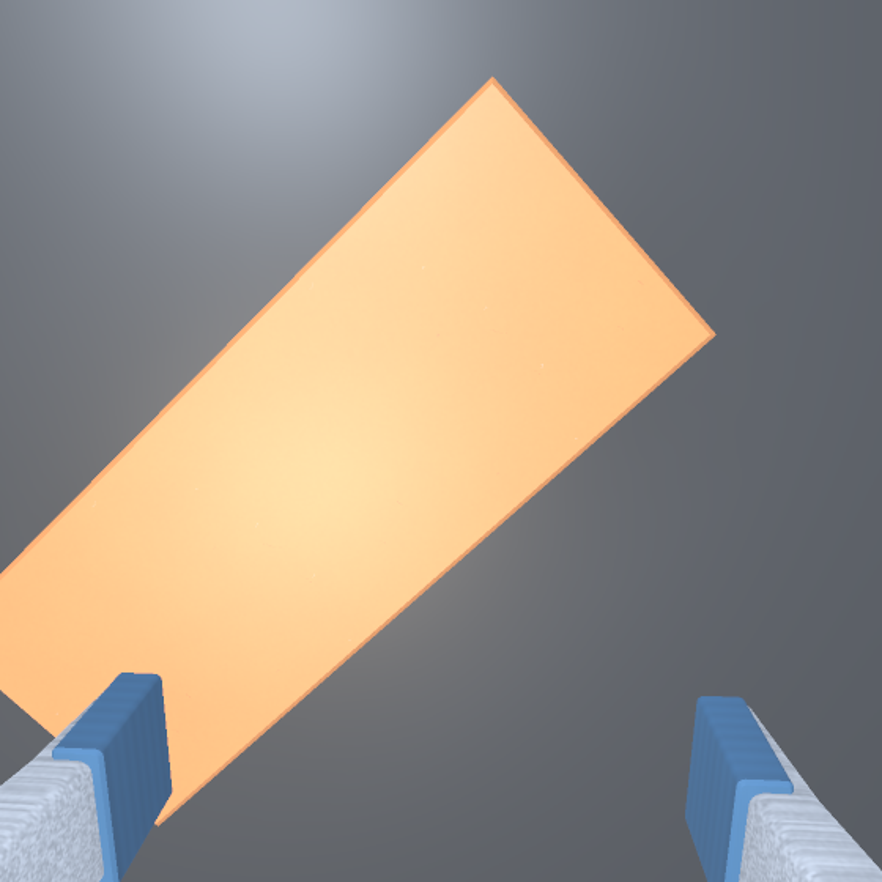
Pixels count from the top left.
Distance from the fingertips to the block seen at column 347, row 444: 0.05 m.
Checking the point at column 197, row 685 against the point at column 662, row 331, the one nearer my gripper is the point at column 197, row 685.
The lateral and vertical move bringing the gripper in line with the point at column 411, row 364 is 0.00 m to the left and 0.06 m up.
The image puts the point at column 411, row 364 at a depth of 0.12 m.
